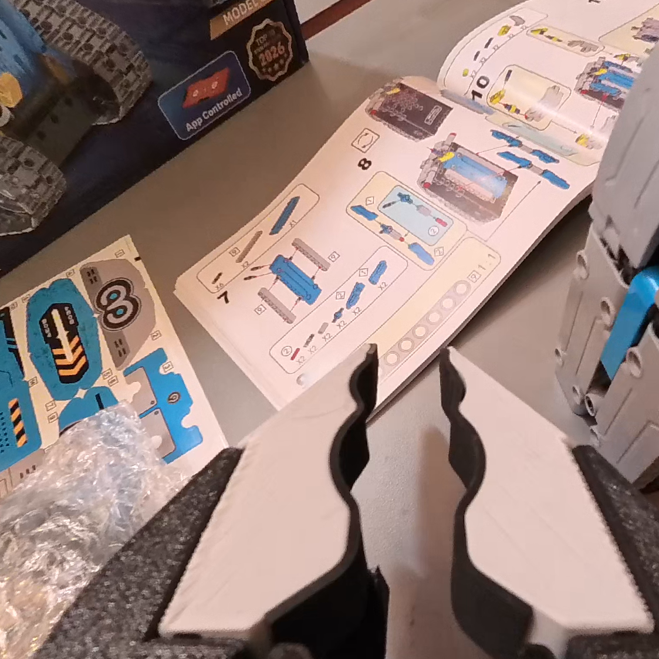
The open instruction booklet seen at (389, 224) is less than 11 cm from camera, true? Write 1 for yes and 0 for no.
0
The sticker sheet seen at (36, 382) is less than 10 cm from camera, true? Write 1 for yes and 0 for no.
0
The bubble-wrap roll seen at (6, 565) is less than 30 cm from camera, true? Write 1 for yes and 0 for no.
1
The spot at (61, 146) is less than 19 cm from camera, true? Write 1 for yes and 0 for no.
0
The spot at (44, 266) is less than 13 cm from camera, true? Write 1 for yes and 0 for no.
0
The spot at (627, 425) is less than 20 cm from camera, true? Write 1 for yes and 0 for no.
1
